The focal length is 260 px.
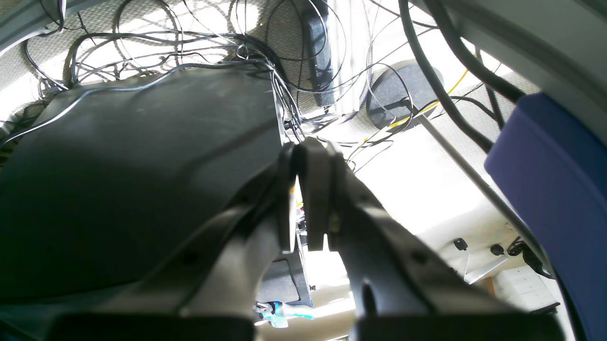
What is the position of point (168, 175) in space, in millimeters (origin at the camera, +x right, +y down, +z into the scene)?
(-194, 3, 356)

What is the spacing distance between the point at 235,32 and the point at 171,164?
345mm

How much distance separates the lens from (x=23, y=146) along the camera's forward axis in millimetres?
413

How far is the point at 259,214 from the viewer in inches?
3.15

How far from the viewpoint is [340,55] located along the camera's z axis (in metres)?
0.575

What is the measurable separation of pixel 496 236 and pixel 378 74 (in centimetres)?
154.0

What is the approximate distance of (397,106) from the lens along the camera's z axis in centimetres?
75.4

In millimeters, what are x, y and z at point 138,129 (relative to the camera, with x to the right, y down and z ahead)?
(-283, -73, 428)

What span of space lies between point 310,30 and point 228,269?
55.1 cm

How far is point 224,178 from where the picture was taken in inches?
13.73

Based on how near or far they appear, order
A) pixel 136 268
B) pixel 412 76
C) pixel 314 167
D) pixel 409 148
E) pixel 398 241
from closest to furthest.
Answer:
pixel 398 241, pixel 314 167, pixel 136 268, pixel 412 76, pixel 409 148

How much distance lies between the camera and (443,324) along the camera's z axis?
0.130 ft

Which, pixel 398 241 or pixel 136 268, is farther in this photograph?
pixel 136 268

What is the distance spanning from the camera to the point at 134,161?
1.237ft

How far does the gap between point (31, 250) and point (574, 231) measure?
467 mm

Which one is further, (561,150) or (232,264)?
(561,150)

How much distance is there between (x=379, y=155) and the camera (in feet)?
3.254

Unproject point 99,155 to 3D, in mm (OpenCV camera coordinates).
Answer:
(-319, -27, 390)

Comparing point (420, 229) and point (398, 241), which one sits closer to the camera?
point (398, 241)

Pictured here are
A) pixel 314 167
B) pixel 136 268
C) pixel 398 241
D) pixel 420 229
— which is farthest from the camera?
pixel 420 229

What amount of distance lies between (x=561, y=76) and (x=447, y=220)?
1508 mm

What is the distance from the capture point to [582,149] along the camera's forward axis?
0.096 metres

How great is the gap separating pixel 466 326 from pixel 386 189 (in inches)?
45.65
